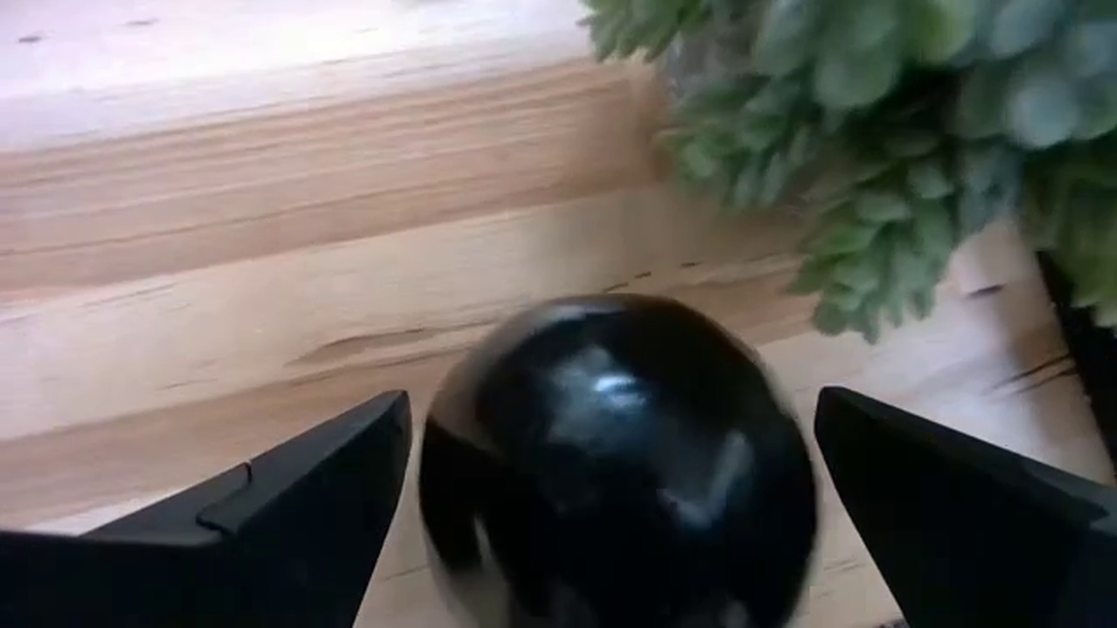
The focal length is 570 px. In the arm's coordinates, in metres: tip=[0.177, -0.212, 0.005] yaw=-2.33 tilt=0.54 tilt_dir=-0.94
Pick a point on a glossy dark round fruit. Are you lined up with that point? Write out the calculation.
Glossy dark round fruit: at (620, 461)
Spot straight below the gripper: (624, 409)
Error right in the picture: about -0.007 m
Error up in the picture: about -0.008 m
Picture right, in the arm's axes = (cos(yaw), sin(yaw)) = (cos(-2.33), sin(-2.33)) = (-0.688, -0.725)
Picture up, in the arm's axes = (-sin(yaw), cos(yaw)) = (0.725, -0.688)
Move = error right * picture right + error up * picture up = -0.007 * (-0.688, -0.725) + (-0.008) * (0.725, -0.688) = (-0.001, 0.011) m
New position = tip + move = (0.177, -0.212) + (-0.001, 0.011) = (0.176, -0.201) m
Length of the move = sqrt((-0.001)^2 + 0.011^2) = 0.011 m
Lined up (within 0.02 m)? 0.011 < 0.02, so yes
